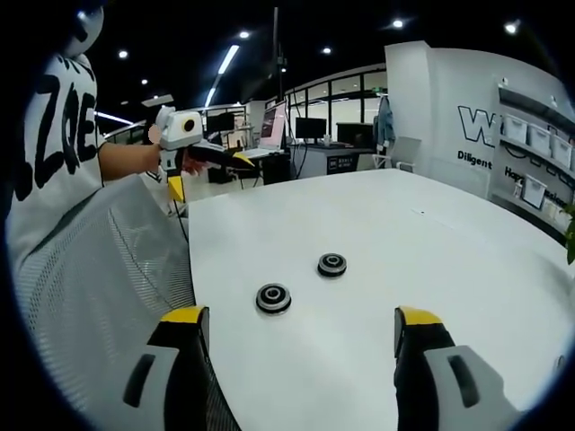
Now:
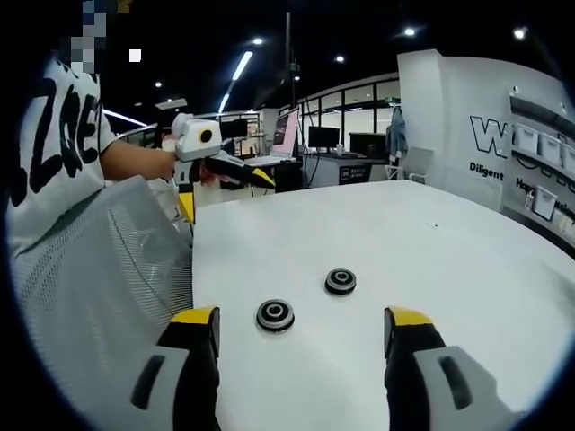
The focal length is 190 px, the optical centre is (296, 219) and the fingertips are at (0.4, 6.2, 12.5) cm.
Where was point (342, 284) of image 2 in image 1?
[334, 267]
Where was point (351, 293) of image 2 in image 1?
[342, 275]
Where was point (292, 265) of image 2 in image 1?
[285, 251]
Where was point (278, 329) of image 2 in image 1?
[277, 311]
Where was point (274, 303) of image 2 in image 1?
[272, 286]
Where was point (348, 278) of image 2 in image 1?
[338, 262]
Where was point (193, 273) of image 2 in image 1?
[191, 264]
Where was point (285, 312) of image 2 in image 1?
[282, 294]
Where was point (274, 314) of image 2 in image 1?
[272, 297]
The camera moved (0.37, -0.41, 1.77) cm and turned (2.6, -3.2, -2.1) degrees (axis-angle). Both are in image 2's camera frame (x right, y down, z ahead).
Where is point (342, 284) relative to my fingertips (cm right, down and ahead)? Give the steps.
Match in image 1: (334, 267)
Lens distortion: small
With the camera's turn undone = (334, 267) rotated by (-2.6, 3.2, 2.1) degrees = (344, 279)
Shift in y = 279 - 284 = -5 px, too small to triangulate
Depth: about 24.1 cm
Right of the camera: about 6.3 cm
Down from the camera: about 8.7 cm
Offset = (right, down, depth) - fingertips = (6.3, 8.7, 24.1) - (0.4, 6.2, 12.5) = (5.9, 2.5, 11.6) cm
Between the fingers? no
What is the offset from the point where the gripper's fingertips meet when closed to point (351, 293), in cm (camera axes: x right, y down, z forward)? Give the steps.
Match in image 1: (342, 275)
Lens distortion: small
With the camera's turn undone = (342, 275) rotated by (-2.6, 3.2, 2.1) degrees = (352, 287)
Shift in y = 287 - 293 = -6 px, too small to triangulate
Depth: about 24.6 cm
Right of the camera: about 7.8 cm
Down from the camera: about 10.3 cm
Offset = (right, down, depth) - fingertips = (7.8, 10.3, 24.6) - (0.4, 6.2, 12.5) = (7.4, 4.1, 12.1) cm
Between the fingers? no
